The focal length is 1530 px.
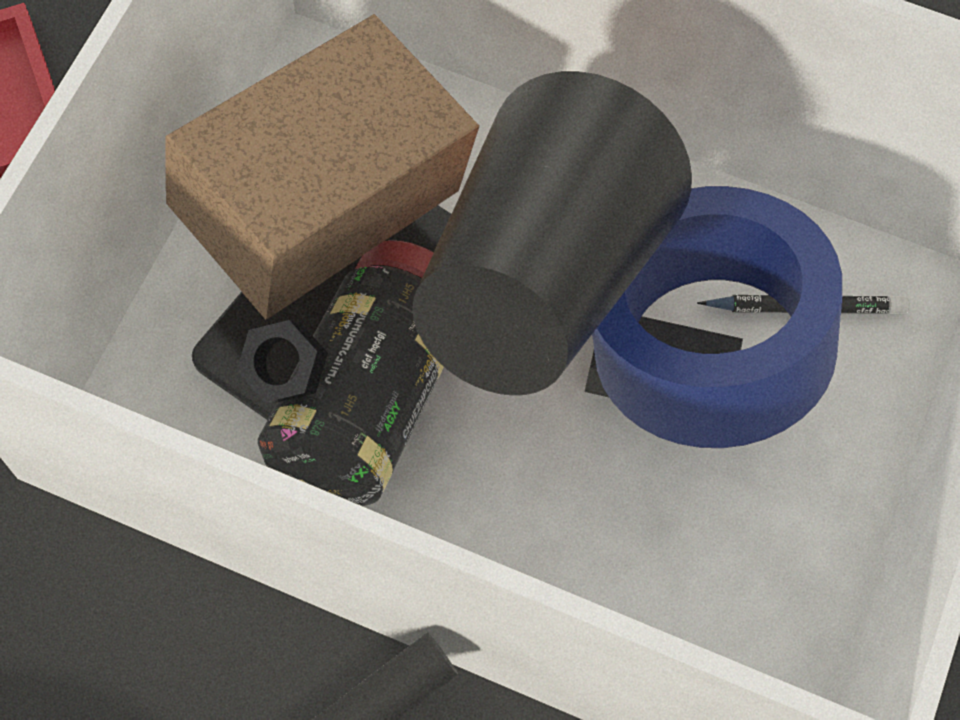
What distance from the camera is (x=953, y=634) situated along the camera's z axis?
0.543m

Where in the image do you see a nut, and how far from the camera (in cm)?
(258, 356), 66.6 cm

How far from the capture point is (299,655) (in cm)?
70.5

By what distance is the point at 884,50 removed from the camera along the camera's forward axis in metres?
0.668

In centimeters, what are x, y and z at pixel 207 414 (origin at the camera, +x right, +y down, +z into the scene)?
(-13.3, 2.7, 74.6)

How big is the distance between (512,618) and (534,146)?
0.595 feet

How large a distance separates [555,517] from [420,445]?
74 mm

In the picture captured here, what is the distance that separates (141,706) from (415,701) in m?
0.142

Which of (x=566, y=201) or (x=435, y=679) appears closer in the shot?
(x=566, y=201)

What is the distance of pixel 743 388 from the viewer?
24.80 inches

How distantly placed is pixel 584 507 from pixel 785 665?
0.118 metres

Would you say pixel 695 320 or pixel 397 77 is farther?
pixel 695 320

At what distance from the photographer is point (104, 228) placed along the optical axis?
2.298ft

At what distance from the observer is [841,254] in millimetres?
787

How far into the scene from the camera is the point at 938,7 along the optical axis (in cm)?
85.1

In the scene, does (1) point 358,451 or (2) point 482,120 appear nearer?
(1) point 358,451

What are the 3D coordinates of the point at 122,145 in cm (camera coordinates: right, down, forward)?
(-16.0, -9.6, 68.5)

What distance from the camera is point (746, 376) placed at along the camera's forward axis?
62.9cm

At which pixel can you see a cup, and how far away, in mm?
(550, 229), 567 mm
